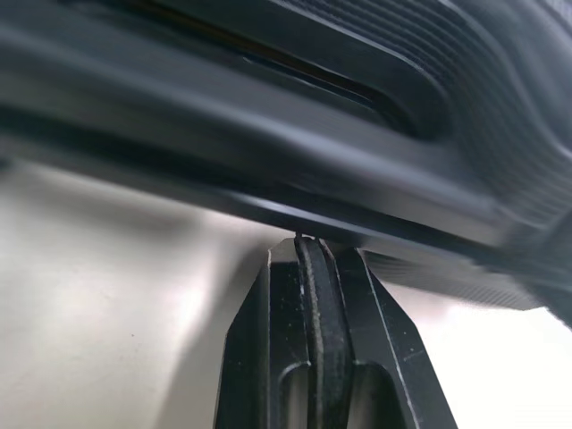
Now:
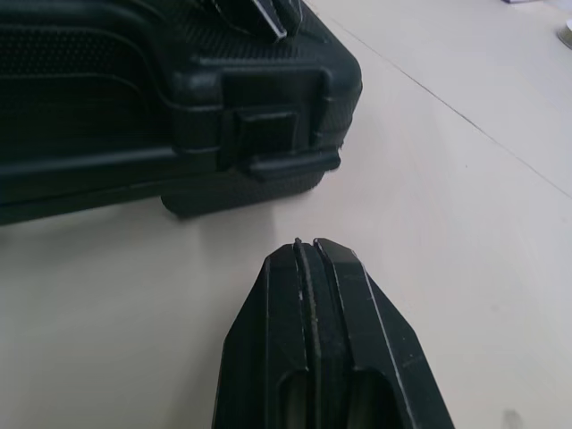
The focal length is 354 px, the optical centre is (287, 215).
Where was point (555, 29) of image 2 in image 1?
out of view
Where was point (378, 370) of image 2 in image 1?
on the gripper
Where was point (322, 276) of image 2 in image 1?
on the gripper
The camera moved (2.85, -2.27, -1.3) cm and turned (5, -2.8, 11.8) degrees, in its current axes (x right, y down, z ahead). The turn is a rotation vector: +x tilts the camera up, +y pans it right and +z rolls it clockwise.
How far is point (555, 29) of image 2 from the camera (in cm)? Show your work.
Same point in image 1: out of view, so can't triangulate
Depth by eye ≈ 37.3 cm
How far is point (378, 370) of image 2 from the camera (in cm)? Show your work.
Same point in image 1: it moves with the camera, so can't triangulate
Depth by eye ≈ 5.6 cm
